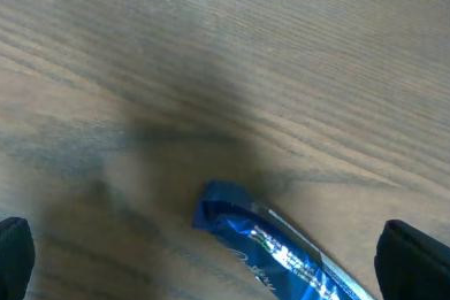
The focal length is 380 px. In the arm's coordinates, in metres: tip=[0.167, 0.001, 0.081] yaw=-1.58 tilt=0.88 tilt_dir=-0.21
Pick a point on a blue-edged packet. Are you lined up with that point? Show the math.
Blue-edged packet: pixel (289, 266)
Going straight down, the gripper lands at: (150, 250)
Error right in the image ≈ 0.066 m
Error up in the image ≈ -0.006 m
Image right, in the arm's axes = (cos(yaw), sin(yaw)) = (cos(-1.58), sin(-1.58)) = (-0.009, -1.000)
Image up, in the arm's axes = (-sin(yaw), cos(yaw)) = (1.000, -0.009)
Move = error right × image right + error up × image up = 0.066 × (-0.009, -1.000) + (-0.006) × (1.000, -0.009) = (-0.007, -0.066) m
New position = tip + move = (0.167, 0.001) + (-0.007, -0.066) = (0.160, -0.065) m
Distance to move = √((-0.007)² + (-0.066)²) = 0.066 m
Lined up (within 0.02 m)? 0.066 ≥ 0.02, so no
